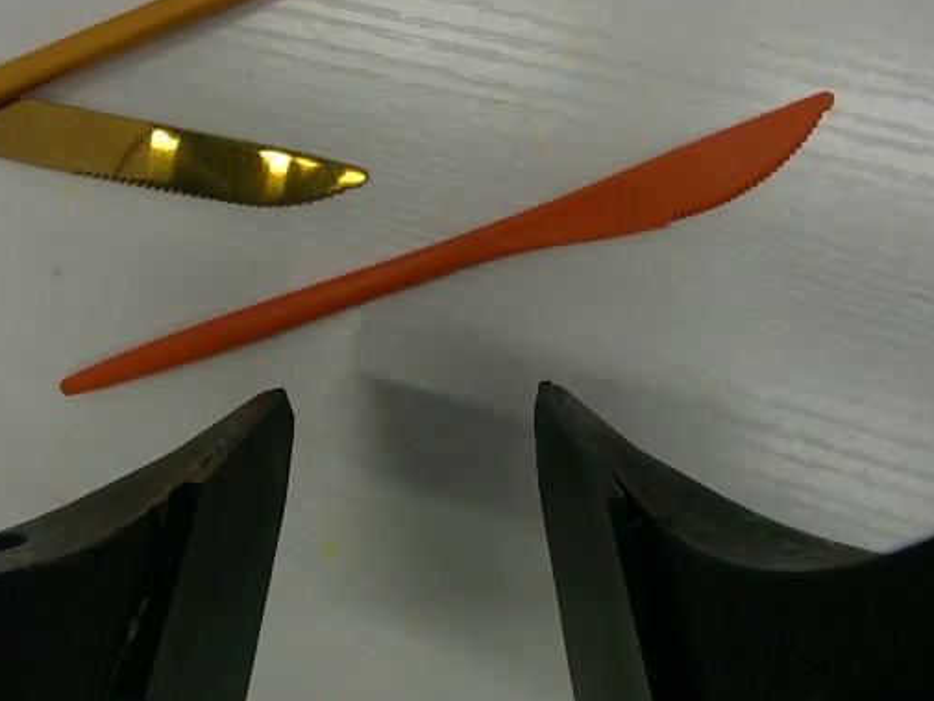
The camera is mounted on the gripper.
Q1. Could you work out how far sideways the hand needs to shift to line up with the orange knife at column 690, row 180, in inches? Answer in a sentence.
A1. The arm's lateral step to align the jaws with the orange knife at column 690, row 180 is 2.2 in right.

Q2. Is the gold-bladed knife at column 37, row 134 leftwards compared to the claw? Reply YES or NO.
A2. YES

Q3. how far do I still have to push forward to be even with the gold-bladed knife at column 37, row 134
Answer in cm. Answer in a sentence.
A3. The along-axis distance from the fingertips to the gold-bladed knife at column 37, row 134 works out to 6.2 cm.

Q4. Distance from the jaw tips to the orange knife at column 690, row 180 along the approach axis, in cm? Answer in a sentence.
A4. The gripper's remaining advance to be level with the orange knife at column 690, row 180 is 3.2 cm.

